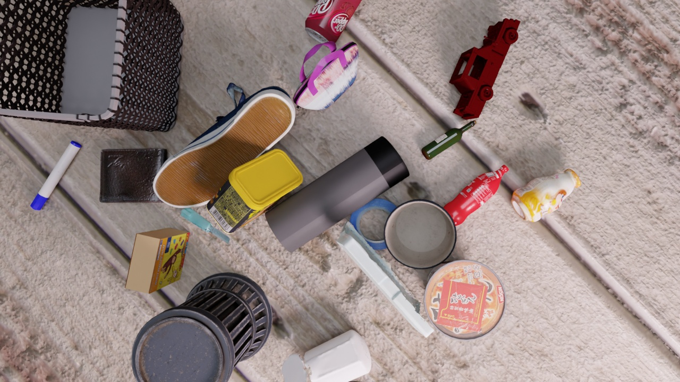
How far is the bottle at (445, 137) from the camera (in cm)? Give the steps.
Edge pixels: (423, 155), (476, 121)
True size ≈ 10.9 cm
Size in the image = sqrt((476 - 423)^2 + (155 - 121)^2) = 63 px
Focal length ≈ 490 px
Distance = focal length * true size / size in the image = 490 * 10.9 / 63 = 84.8 cm
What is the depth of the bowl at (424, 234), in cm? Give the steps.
Edge pixels: (383, 234), (456, 234)
True size ≈ 12.1 cm
Size in the image = 456 - 383 = 73 px
Distance = focal length * true size / size in the image = 490 * 12.1 / 73 = 81.2 cm
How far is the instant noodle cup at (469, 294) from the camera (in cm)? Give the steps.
Edge pixels: (424, 299), (505, 299)
True size ≈ 13.2 cm
Size in the image = 505 - 424 = 81 px
Distance = focal length * true size / size in the image = 490 * 13.2 / 81 = 79.9 cm
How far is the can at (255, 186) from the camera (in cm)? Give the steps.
Edge pixels: (213, 217), (291, 159)
True size ≈ 15.9 cm
Size in the image = sqrt((291 - 213)^2 + (217 - 159)^2) = 97 px
Distance = focal length * true size / size in the image = 490 * 15.9 / 97 = 80.3 cm
